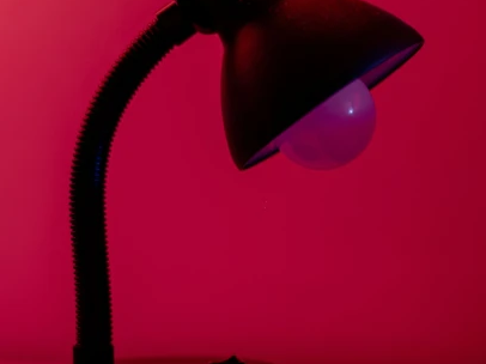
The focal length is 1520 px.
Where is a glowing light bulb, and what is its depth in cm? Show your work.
Location: (333, 129)
Edge pixels: (292, 161), (372, 99)
Size in the image = sqrt((372 - 292)^2 + (161 - 99)^2) = 101 px
True size: about 6.3 cm
Distance = focal length * true size / size in the image = 1520 * 6.3 / 101 = 94.8 cm
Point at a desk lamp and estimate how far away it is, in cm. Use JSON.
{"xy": [263, 115], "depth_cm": 91.7}
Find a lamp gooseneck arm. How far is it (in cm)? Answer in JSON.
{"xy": [96, 182], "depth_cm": 104.6}
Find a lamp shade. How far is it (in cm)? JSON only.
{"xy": [278, 30], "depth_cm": 92.7}
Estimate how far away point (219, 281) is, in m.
1.33
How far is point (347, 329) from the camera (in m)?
1.27
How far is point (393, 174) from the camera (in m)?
1.26
